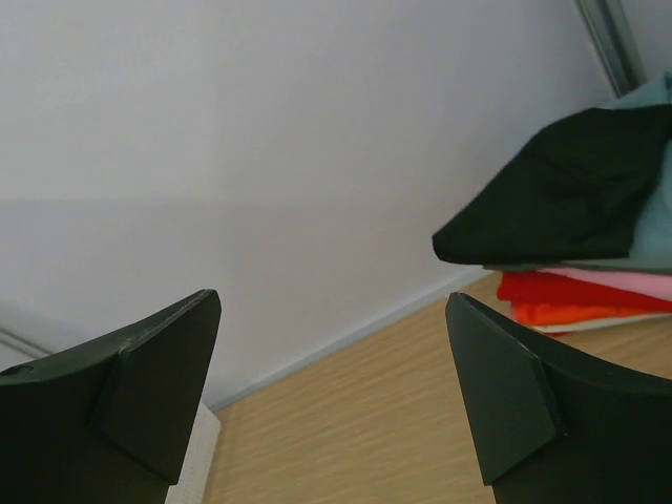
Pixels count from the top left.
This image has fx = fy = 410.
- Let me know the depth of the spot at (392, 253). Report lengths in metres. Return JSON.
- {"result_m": 0.72}
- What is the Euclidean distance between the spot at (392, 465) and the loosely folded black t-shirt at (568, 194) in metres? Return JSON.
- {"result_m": 0.44}
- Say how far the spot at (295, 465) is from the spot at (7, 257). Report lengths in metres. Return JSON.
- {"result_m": 0.67}
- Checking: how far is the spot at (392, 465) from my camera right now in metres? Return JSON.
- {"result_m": 0.60}
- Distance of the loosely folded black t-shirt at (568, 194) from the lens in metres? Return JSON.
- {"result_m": 0.42}
